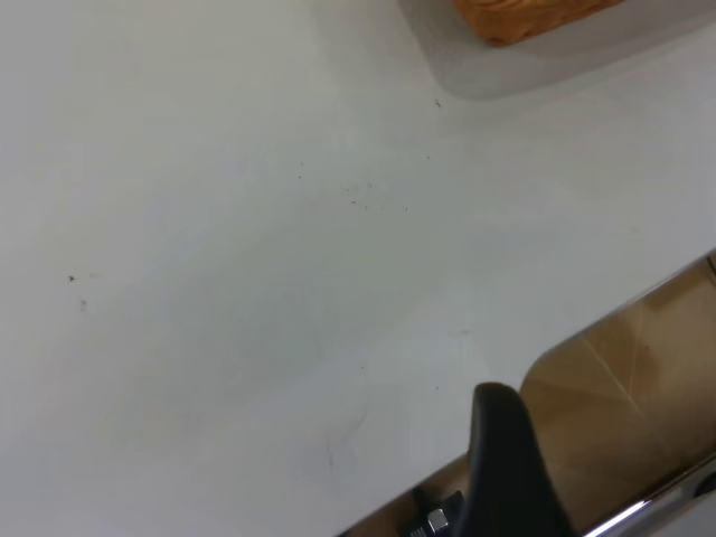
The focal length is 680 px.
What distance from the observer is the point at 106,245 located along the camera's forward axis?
0.46 m

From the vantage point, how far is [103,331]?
0.44 metres

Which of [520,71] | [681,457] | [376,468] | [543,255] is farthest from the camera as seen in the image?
[681,457]

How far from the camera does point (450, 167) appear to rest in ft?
1.51

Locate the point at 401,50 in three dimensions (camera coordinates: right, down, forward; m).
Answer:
(0.025, -0.162, 0.492)

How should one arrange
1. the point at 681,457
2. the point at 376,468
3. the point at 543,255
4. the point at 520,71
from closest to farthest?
the point at 376,468, the point at 543,255, the point at 520,71, the point at 681,457

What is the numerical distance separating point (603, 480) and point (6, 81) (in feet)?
3.96

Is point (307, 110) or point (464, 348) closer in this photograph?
point (464, 348)

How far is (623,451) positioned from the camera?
1333 millimetres

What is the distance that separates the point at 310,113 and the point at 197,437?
0.23m

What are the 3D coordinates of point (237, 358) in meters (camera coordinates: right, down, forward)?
(-0.080, 0.051, 0.428)

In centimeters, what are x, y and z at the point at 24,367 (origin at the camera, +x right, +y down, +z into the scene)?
(-21.6, 5.7, 43.8)

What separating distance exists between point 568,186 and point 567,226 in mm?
28

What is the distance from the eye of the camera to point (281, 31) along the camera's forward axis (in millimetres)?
506

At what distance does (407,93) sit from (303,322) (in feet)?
0.59

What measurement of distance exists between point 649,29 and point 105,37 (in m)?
0.39

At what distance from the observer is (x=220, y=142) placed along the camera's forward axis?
480mm

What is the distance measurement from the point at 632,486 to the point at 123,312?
3.786ft

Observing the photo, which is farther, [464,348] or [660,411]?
[660,411]

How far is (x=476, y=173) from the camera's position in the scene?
456mm

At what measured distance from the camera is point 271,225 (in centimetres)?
45.6

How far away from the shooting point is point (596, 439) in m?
1.34

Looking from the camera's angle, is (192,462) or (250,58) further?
(250,58)
